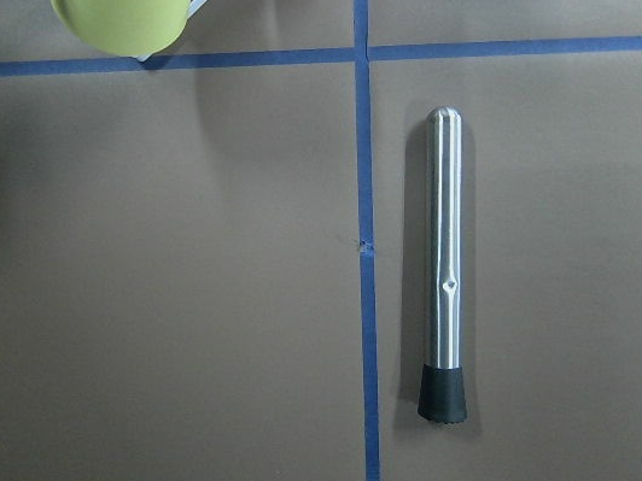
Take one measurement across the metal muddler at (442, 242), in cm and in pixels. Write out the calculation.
Actual size ~ 20.6 cm
Edge pixels: (442, 107), (442, 422)
Apparent size = 422 - 107 = 315 px
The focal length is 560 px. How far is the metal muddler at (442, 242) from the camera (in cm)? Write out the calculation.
Distance from the camera = focal length * actual size / apparent size = 560 * 20.6 / 315 = 36.6 cm
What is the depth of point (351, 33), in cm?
38.8
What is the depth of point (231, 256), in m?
0.395
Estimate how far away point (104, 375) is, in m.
0.401
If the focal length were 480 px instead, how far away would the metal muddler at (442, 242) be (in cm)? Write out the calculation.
Distance from the camera = focal length * actual size / apparent size = 480 * 20.6 / 315 = 31.4 cm
